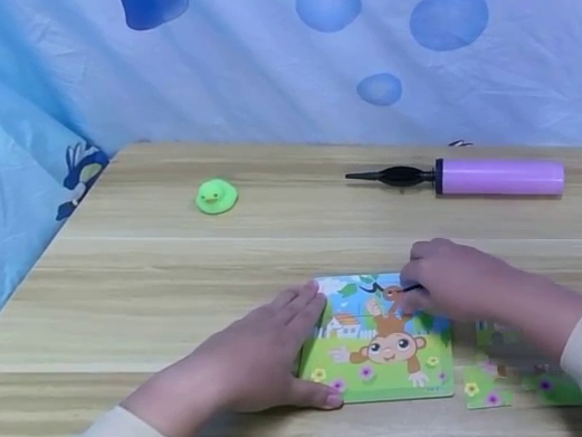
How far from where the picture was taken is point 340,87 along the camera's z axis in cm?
65.5

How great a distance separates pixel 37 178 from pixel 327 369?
0.42m

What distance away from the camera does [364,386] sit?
0.52 meters

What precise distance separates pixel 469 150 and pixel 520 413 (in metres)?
0.40

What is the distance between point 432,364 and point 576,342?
0.576 ft

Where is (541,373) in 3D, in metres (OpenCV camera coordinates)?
(0.236, 0.170, 0.479)

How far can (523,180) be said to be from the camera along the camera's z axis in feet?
1.98

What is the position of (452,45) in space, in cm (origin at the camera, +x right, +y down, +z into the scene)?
(18.0, -22.4, 56.7)

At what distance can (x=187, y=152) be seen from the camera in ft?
2.73

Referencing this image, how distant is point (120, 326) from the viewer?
24.75 inches

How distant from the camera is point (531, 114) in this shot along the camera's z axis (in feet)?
2.08

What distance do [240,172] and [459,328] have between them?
15.30 inches

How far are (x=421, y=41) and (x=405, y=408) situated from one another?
430mm

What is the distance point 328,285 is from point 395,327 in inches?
3.64

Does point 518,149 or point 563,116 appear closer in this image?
point 563,116

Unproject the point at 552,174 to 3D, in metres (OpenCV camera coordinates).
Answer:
(0.318, -0.056, 0.590)

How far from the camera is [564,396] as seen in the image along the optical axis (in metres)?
0.46

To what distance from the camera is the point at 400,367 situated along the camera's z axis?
20.58 inches

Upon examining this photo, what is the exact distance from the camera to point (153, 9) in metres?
0.62
